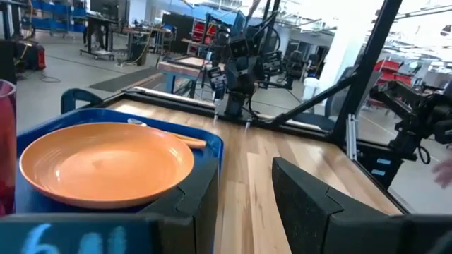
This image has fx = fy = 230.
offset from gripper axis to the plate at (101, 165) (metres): 0.224 left; 0.132 down
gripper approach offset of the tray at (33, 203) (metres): 0.143
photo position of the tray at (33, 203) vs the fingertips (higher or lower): lower
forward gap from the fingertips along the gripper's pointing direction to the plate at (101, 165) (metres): 0.241
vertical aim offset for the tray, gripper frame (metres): 0.133 down
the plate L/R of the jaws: left
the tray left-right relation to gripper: left
